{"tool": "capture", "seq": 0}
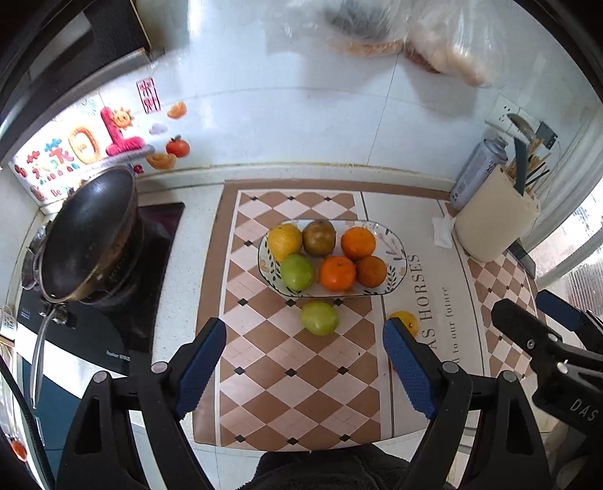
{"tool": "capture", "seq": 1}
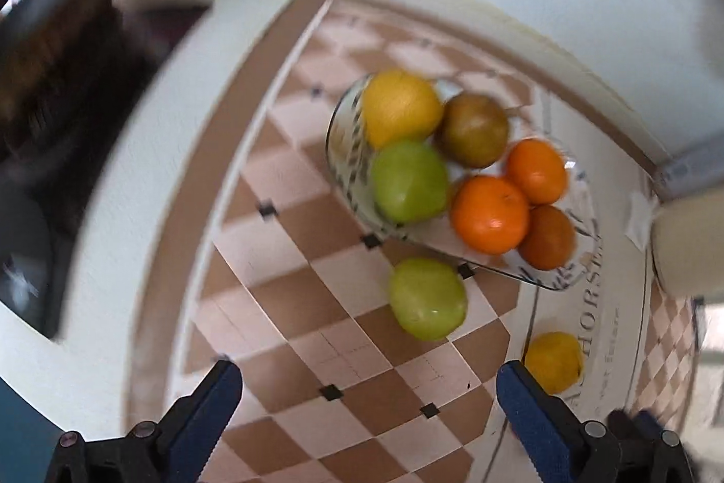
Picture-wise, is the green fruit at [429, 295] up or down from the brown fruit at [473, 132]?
down

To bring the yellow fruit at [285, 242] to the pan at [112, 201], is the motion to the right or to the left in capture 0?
left

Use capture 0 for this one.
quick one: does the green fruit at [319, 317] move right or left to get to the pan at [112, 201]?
left

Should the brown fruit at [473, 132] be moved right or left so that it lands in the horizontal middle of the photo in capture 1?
left

